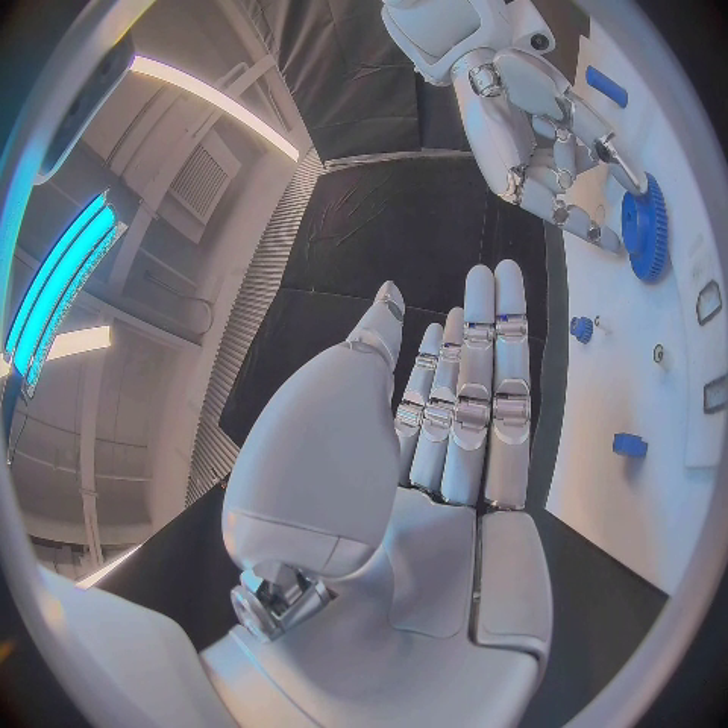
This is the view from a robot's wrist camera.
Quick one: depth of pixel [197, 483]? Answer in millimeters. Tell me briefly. The distance between the lens and pixel [197, 483] is 1112 mm.
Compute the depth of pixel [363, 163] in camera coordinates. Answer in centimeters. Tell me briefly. From the viewpoint of this photo, pixel [363, 163] is 107.0 cm away.
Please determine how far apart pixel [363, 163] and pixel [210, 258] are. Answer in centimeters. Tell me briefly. The distance of pixel [363, 163] from pixel [210, 258] is about 148.9 cm.
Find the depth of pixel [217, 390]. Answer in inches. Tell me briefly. In camera coordinates, pixel [217, 390] has a depth of 46.6 in.
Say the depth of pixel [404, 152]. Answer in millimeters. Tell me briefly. The camera sees pixel [404, 152] at a depth of 965 mm.
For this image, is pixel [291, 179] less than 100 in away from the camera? yes
